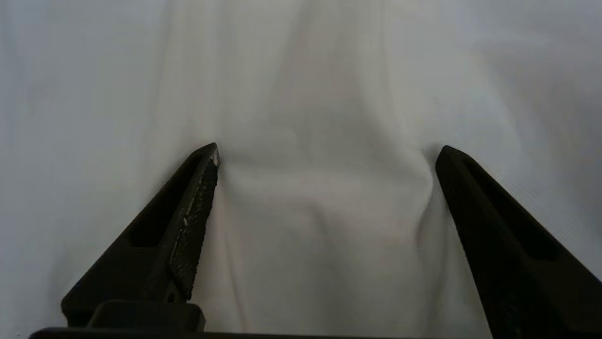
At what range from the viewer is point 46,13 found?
129 mm

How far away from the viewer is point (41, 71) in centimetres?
12.8

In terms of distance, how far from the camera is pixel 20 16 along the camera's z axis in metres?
0.125

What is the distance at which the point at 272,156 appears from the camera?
118 mm

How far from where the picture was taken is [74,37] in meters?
0.131

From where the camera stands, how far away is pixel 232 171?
11.9 centimetres

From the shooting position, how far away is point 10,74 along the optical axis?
4.86 inches

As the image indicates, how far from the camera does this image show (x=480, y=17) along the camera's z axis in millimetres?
139

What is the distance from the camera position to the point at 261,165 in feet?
0.387
